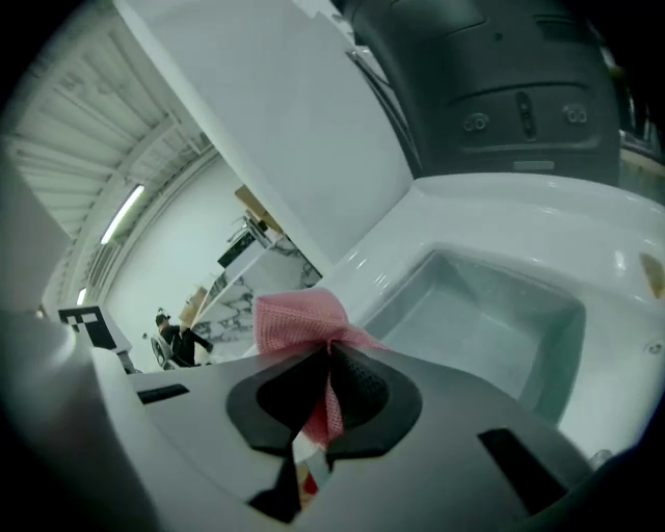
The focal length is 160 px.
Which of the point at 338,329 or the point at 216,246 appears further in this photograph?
the point at 216,246

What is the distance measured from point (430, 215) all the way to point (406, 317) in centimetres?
13.5

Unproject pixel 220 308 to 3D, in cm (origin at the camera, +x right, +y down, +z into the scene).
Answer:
(-35.6, 14.4, 43.7)

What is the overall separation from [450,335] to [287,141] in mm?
280

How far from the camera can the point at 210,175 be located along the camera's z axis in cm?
265.7

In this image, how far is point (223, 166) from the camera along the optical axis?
2726 mm

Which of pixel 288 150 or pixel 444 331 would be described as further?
pixel 288 150

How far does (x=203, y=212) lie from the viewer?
109.56 inches

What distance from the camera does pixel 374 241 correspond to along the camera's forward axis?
0.197m

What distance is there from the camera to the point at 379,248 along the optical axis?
187 millimetres

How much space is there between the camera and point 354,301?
0.161m

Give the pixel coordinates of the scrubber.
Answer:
(300, 320)

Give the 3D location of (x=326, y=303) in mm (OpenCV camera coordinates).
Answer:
(-3, 31, 118)

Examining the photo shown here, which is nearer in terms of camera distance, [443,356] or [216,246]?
[443,356]

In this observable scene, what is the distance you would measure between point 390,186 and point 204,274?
4112 millimetres

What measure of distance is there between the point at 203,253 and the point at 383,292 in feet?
13.256

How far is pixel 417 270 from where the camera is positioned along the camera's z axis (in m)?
0.155

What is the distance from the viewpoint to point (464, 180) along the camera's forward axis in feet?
0.502
